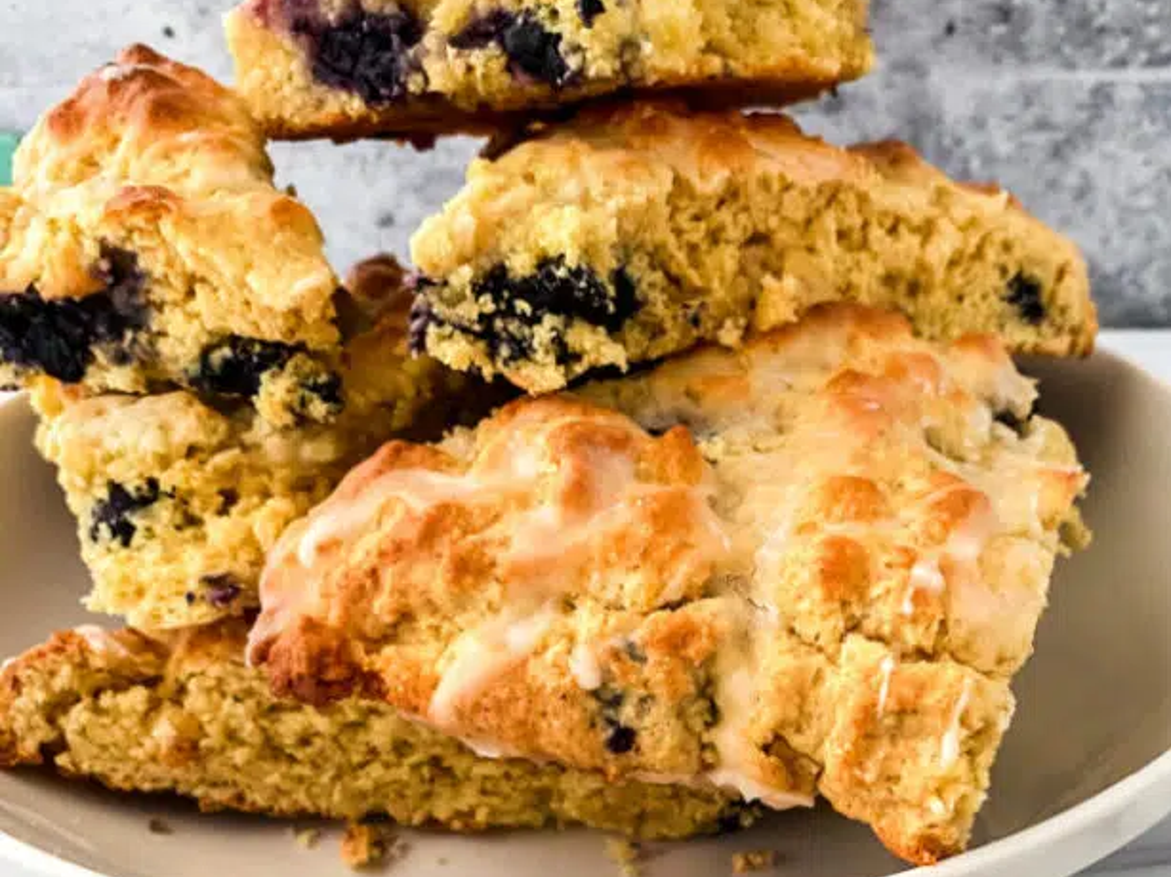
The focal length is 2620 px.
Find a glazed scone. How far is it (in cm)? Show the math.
Pixel: (708, 574)
Edge pixels: (262, 603), (1057, 551)
Apparent span = sqrt((1057 - 262)**2 + (603 - 551)**2) = 797 px
Actual span ~ 9.0 cm
Depth = focal length * actual span / apparent span = 2620 * 9.0 / 797 = 29.6 cm
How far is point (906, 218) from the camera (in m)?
0.346
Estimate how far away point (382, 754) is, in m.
0.319
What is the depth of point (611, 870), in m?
0.314
